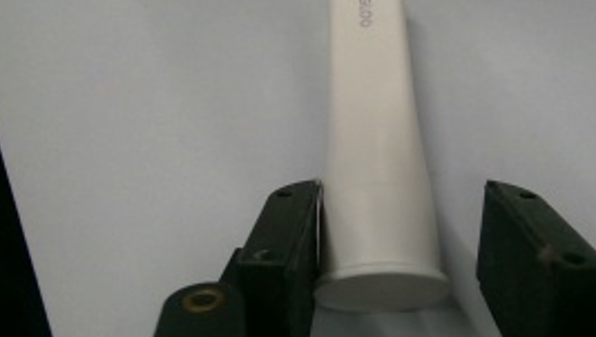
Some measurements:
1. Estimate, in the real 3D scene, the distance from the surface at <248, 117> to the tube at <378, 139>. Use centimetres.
My estimate is 4.9 centimeters.
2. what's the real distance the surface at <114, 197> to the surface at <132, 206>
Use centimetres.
I'd say 0.6 centimeters.
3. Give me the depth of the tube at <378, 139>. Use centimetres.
That's 9.5 centimeters.
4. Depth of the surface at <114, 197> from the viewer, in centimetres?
Roughly 12.8 centimeters from the viewpoint.
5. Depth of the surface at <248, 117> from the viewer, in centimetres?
Approximately 13.4 centimeters.
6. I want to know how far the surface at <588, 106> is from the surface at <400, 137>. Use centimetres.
It's about 6.1 centimeters.
